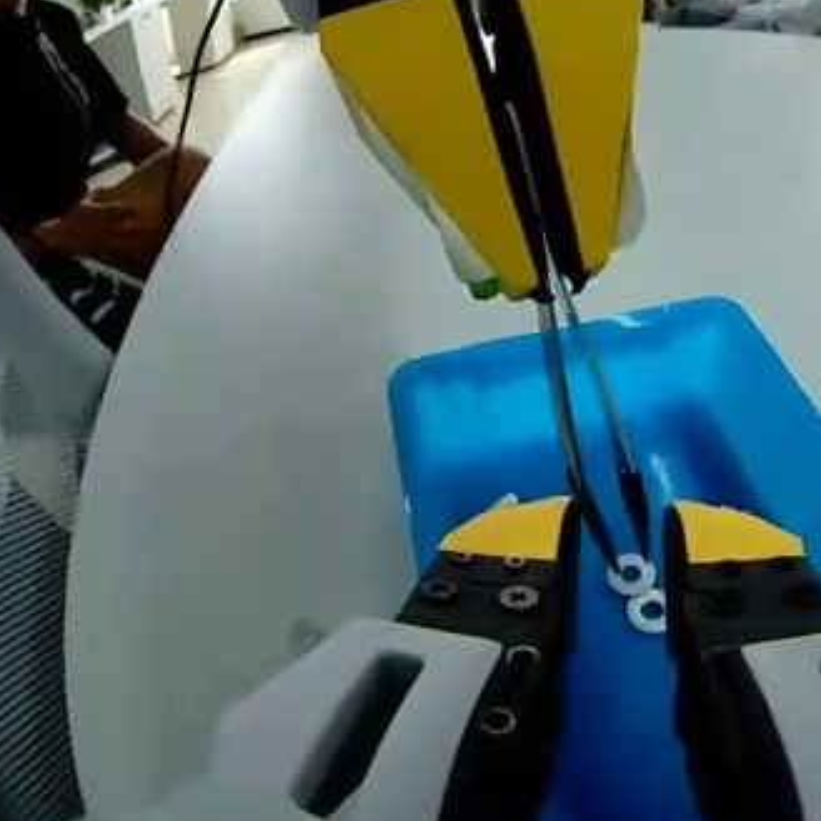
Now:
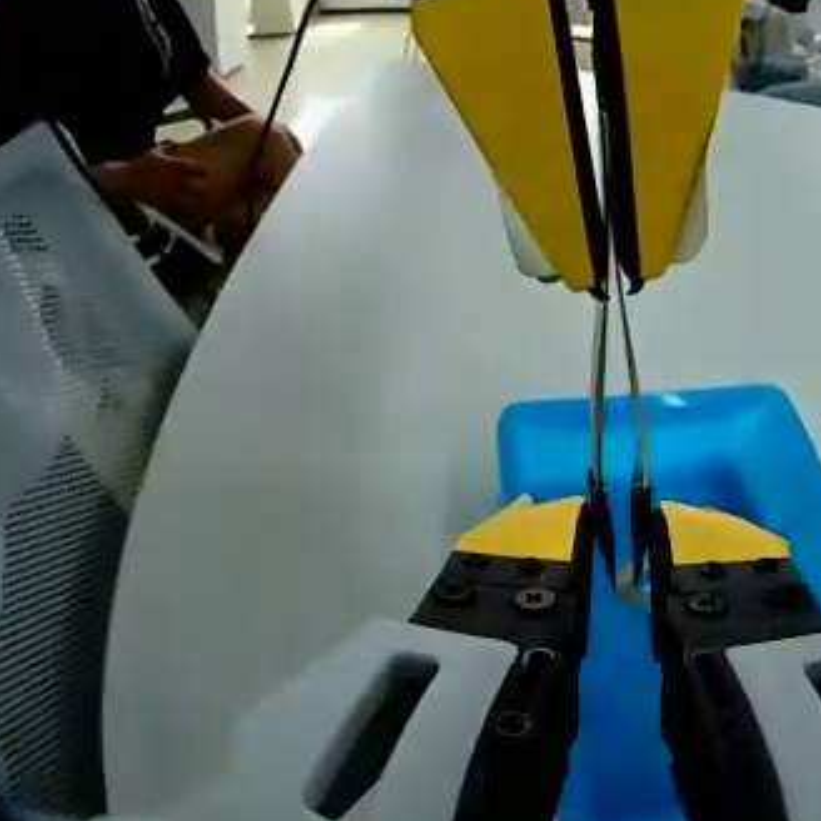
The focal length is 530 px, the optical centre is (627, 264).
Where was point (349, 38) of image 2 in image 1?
[271, 59]
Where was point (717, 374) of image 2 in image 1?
[668, 305]
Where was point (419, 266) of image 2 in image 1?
[333, 248]
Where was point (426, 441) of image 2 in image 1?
[351, 431]
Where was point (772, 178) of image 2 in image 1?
[705, 103]
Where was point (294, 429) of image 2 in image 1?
[216, 442]
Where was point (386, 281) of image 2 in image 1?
[300, 270]
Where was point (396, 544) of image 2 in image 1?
[330, 552]
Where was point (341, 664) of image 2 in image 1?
on the gripper
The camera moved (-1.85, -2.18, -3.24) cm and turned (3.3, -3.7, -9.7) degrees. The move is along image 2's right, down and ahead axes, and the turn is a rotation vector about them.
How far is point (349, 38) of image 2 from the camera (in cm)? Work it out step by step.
Same point in image 1: (271, 59)
Lens distortion: too large to triangulate
Estimated depth: about 302.6 cm
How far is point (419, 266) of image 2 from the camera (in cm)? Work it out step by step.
Same point in image 1: (333, 248)
Lens distortion: too large to triangulate
Estimated depth: about 32.2 cm
